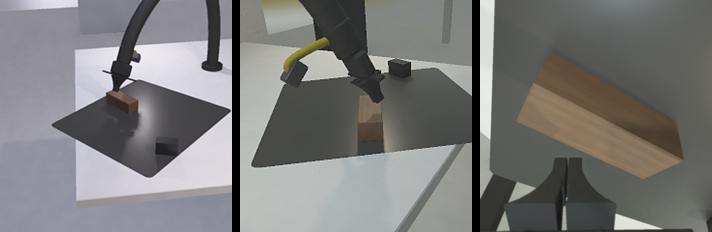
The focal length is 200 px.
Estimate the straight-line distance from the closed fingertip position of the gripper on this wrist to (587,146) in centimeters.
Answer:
2.2

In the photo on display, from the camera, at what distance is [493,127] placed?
0.225m

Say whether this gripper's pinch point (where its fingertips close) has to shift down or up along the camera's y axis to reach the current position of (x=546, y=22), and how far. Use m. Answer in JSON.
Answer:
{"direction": "up", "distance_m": 0.100}

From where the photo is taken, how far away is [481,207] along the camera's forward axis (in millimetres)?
1673

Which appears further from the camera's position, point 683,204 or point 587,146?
point 683,204

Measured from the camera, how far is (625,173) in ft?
0.857

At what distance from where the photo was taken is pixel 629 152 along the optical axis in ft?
0.504

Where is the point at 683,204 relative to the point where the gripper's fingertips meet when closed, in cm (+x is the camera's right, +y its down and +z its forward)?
(15.2, 9.5, 16.2)

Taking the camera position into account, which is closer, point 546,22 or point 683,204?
point 546,22

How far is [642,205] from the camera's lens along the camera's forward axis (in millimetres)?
332

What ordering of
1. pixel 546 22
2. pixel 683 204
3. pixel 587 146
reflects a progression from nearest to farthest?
pixel 546 22 → pixel 587 146 → pixel 683 204

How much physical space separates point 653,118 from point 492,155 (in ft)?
0.776

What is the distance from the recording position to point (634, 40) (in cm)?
13.0

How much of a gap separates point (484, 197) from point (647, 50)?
2.091 m

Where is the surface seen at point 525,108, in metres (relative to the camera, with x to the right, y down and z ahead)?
(-0.049, -0.005, 0.132)

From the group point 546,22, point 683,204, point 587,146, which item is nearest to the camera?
point 546,22

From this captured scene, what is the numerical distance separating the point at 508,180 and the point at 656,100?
1925mm

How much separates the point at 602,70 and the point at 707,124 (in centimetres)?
10.5

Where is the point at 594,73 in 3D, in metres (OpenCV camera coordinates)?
(-0.001, -0.033, 0.153)

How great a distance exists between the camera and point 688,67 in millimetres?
140

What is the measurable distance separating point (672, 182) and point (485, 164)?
199.6cm

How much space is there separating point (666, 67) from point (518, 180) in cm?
30.2

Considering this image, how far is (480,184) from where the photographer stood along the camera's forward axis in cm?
225.4

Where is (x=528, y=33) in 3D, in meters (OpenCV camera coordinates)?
(-0.047, -0.058, 0.135)

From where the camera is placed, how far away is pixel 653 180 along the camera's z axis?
265 mm
